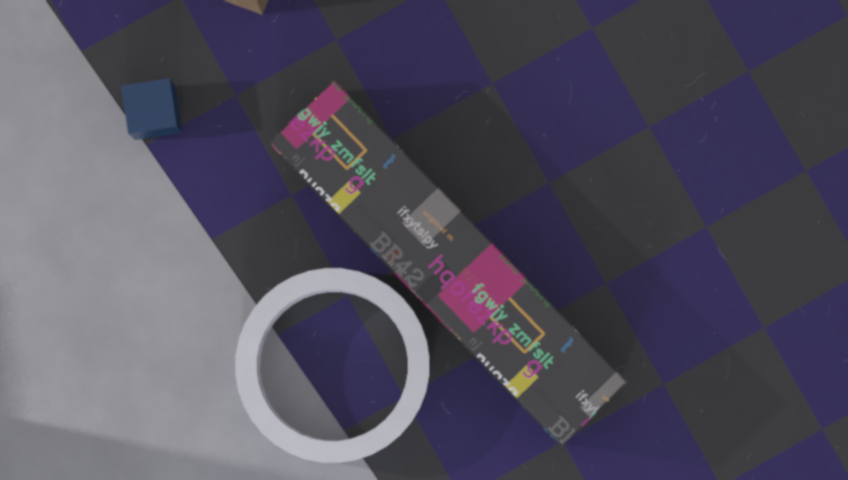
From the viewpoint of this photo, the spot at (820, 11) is 1036 mm away.
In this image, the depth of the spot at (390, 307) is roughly 999 mm.
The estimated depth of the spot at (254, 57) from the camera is 1033 mm.
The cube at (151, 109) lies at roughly 1006 mm from the camera.
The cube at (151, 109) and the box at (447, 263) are 169 mm apart.
